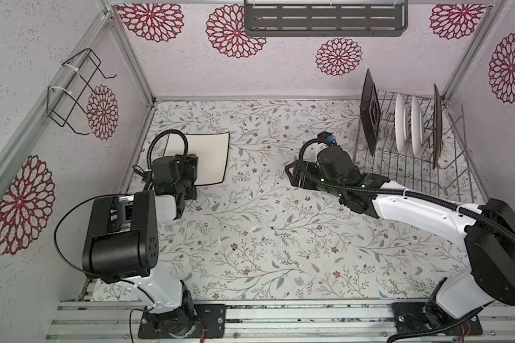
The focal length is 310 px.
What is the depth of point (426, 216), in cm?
52.5
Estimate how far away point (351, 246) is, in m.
0.88
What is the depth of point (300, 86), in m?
1.25
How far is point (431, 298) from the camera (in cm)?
66.9
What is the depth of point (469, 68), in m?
1.14
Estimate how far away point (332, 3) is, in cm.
94.2
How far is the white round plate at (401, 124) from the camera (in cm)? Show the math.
True size ≈ 17.9 cm
Endpoints: (401, 96), (401, 153)
Size in pixels = 153 - 96 = 57 px
Distance = focal length * true size / size in pixels = 310 * 17.9 / 57 = 97.4 cm
